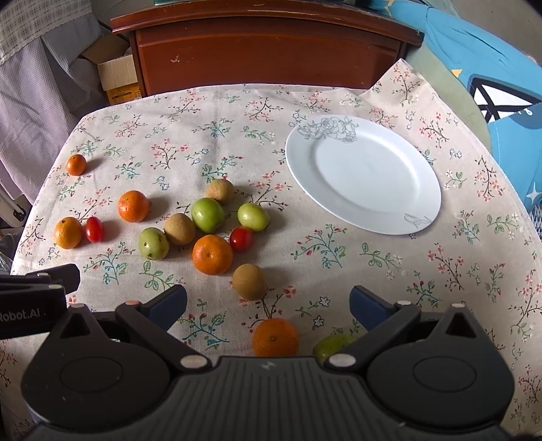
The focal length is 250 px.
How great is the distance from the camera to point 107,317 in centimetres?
7.6

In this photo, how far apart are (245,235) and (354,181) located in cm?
14.7

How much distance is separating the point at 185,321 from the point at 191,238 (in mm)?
71

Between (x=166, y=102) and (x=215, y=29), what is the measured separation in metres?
0.143

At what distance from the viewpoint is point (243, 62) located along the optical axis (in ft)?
1.101

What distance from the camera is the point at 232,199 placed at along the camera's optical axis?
0.249 metres

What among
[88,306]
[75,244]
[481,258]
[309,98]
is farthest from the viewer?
[309,98]

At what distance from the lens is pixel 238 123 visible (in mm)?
326

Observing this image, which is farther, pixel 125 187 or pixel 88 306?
pixel 125 187

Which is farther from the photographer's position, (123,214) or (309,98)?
(309,98)

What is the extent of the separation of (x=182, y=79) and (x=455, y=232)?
1.501 feet

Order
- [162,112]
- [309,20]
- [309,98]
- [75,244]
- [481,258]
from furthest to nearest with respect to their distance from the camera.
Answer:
[309,98]
[162,112]
[309,20]
[481,258]
[75,244]

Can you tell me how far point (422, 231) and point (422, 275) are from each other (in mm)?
56

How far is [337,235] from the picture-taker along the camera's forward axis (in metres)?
0.233

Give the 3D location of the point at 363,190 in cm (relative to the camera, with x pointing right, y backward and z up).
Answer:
(10.8, -26.8, 4.2)

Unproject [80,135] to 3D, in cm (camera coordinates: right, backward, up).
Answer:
(-30.9, -31.0, 15.2)

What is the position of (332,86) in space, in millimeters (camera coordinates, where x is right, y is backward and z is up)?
(113, -384, 249)

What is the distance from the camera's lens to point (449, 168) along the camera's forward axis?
0.278 m

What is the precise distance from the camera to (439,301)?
200 millimetres

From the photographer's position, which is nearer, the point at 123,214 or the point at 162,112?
the point at 123,214

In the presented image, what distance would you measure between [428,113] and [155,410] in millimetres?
419

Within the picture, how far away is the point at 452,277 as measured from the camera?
21.5 cm

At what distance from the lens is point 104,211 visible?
238mm
